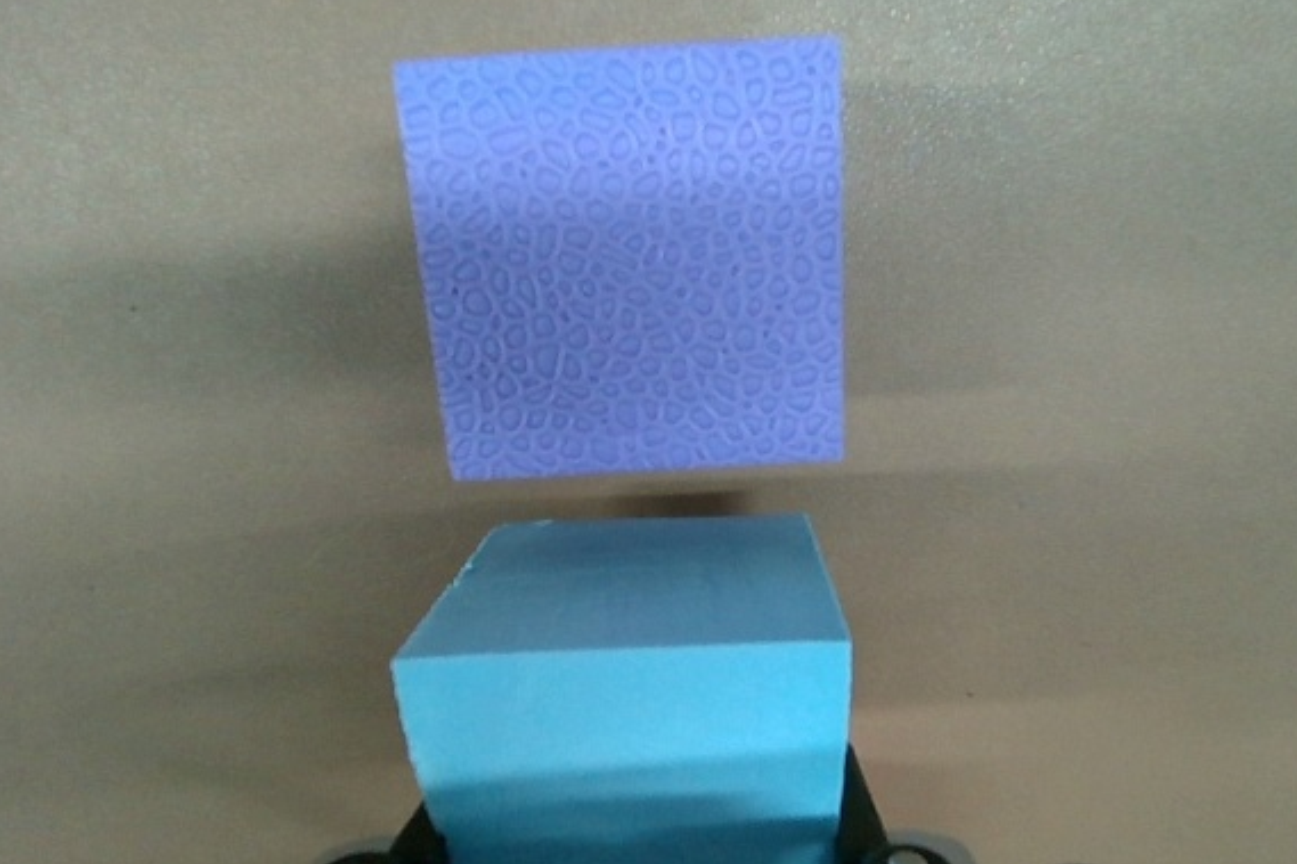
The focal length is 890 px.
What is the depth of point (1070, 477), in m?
0.198
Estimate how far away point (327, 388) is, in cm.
19.1
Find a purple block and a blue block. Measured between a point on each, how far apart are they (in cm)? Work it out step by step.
Purple block: pixel (625, 251), depth ≈ 12.2 cm
Blue block: pixel (627, 762), depth ≈ 12.3 cm
Difference across the image ≈ 7.1 cm
Depth difference = 12.3 - 12.2 = 0.1 cm
Total distance = √(difference across the image² + depth difference²) = √(7.1² + 0.1²) = 7.1 cm
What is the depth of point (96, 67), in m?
0.170
